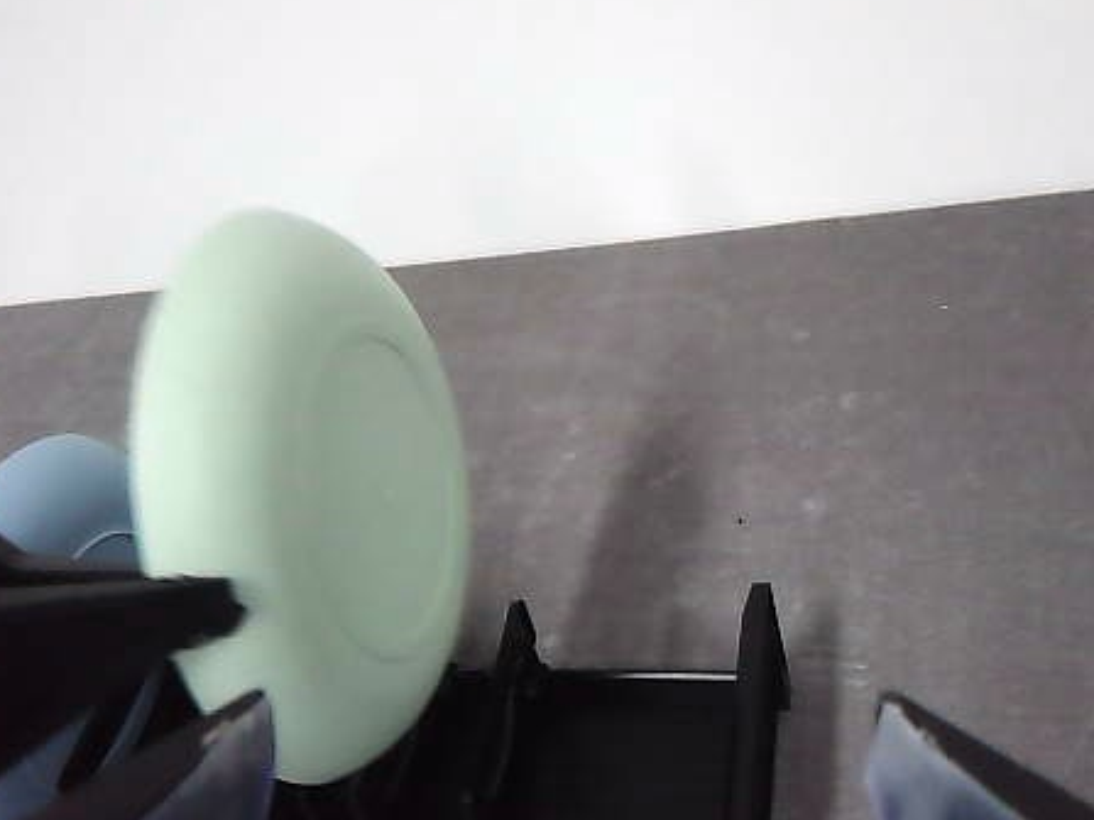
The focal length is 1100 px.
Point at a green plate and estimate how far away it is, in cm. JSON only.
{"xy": [299, 495], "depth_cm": 35.4}
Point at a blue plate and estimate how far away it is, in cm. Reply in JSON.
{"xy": [45, 505], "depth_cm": 45.6}
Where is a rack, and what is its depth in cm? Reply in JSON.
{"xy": [632, 804], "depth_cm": 49.4}
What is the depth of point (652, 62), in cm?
73.9
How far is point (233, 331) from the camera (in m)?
0.336
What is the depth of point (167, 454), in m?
0.328
